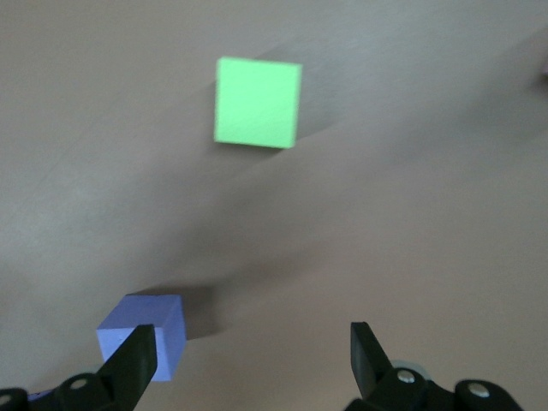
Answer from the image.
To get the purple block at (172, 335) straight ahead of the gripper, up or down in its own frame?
Down

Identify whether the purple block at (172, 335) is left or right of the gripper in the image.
Left

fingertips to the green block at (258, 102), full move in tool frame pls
2 mm to the left / 127 mm up / 96 mm forward

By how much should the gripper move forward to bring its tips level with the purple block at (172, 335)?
149 mm

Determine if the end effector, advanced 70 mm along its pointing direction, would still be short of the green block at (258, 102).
Yep

